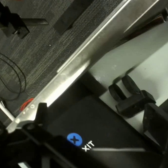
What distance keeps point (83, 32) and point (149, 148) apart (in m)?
0.84

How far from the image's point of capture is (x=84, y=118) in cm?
22.8

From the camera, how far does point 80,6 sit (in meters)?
0.92

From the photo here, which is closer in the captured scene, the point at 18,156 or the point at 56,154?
the point at 56,154

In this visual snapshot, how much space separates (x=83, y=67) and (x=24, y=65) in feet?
3.44

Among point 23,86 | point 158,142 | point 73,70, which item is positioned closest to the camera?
point 158,142

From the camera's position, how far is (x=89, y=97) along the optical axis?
0.724 feet

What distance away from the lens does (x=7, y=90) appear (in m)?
1.25

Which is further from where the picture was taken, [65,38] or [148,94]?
[65,38]

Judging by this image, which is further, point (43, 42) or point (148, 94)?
point (43, 42)

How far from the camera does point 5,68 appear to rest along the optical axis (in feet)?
3.90

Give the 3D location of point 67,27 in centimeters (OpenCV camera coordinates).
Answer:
(-8.9, -30.8, 97.5)

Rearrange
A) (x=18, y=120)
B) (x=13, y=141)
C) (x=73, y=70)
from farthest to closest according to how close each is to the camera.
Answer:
(x=18, y=120) > (x=73, y=70) > (x=13, y=141)

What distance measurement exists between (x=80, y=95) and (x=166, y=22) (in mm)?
121

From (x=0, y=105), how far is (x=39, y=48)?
0.57m

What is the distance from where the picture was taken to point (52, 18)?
3.247 feet

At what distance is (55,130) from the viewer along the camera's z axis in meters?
0.24

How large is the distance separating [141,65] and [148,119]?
8.1 cm

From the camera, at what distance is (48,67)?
3.622ft

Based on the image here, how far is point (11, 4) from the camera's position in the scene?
3.387 ft

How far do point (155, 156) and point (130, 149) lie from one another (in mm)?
28

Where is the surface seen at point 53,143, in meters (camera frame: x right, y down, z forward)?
(-0.015, 0.030, 0.090)

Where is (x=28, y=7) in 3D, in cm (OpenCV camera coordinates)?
(-31.8, -44.3, 101.0)
